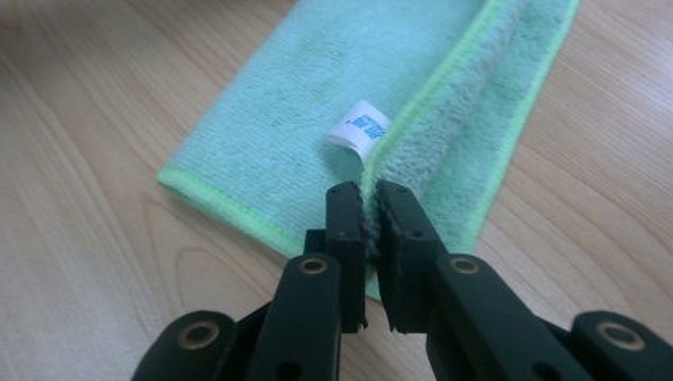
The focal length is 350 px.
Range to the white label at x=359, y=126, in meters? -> Around 0.112 m
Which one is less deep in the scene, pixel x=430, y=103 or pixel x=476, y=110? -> Pixel x=430, y=103
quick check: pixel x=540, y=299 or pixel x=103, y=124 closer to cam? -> Pixel x=540, y=299
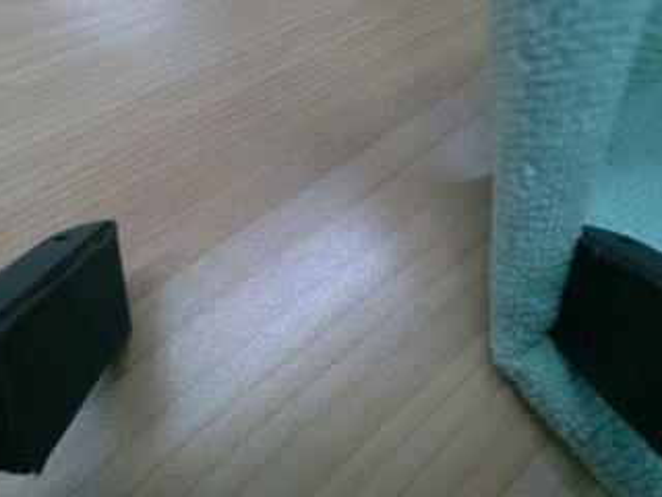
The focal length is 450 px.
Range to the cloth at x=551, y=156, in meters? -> Around 0.070 m
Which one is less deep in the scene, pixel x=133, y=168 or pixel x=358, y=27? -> Pixel x=133, y=168
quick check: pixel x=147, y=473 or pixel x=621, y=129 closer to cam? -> Pixel x=147, y=473
